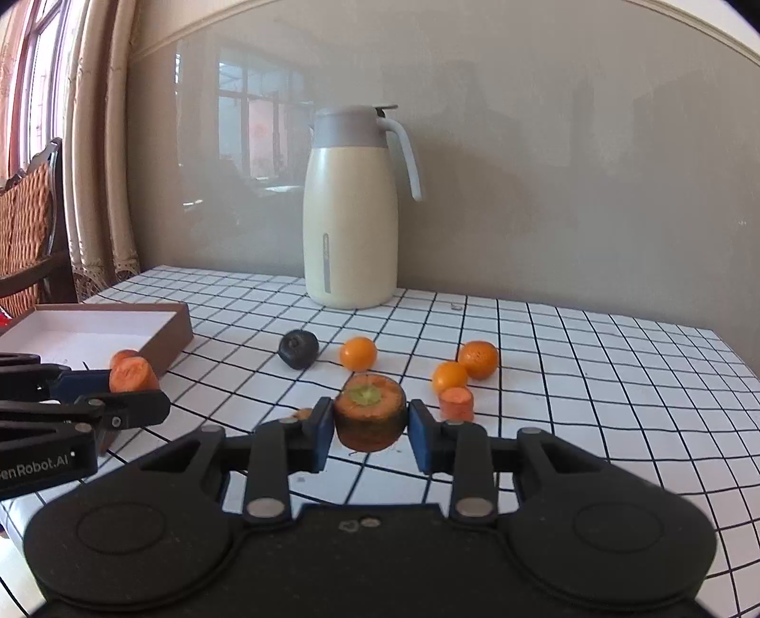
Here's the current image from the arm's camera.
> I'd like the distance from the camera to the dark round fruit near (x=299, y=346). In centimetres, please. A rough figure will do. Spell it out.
thirty-five centimetres
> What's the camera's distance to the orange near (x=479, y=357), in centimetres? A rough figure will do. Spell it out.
thirty-two centimetres
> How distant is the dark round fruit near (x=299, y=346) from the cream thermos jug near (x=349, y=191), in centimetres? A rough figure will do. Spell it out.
twenty centimetres
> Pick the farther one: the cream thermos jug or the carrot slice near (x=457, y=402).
the cream thermos jug
